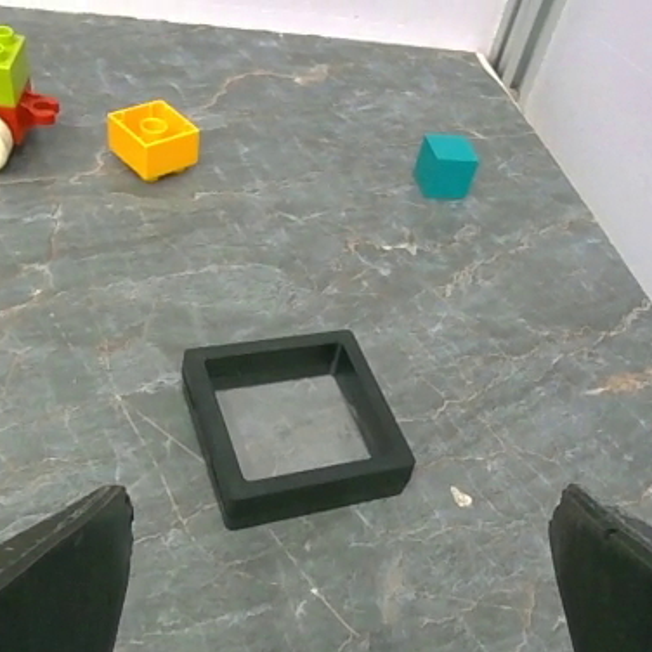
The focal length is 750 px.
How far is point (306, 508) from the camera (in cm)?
26.6
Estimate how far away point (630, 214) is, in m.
0.464
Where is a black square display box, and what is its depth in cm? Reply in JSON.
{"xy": [307, 356], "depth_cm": 29.9}
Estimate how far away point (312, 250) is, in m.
0.364
